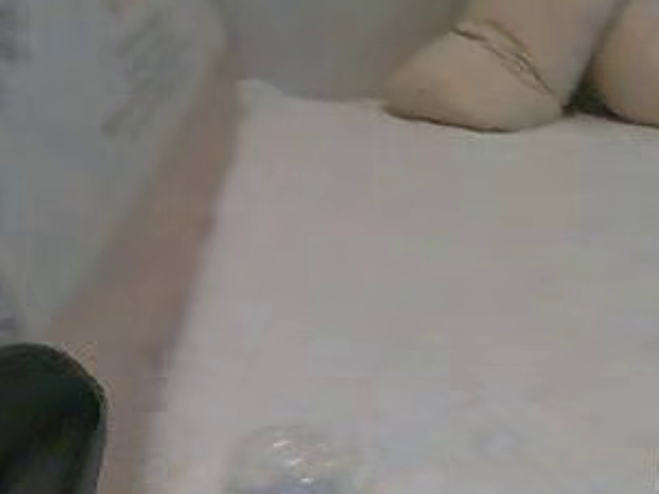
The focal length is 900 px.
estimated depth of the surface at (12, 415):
0.08 m
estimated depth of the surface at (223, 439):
0.49 m
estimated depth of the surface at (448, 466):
0.48 m
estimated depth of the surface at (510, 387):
0.57 m
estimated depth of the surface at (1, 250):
0.40 m
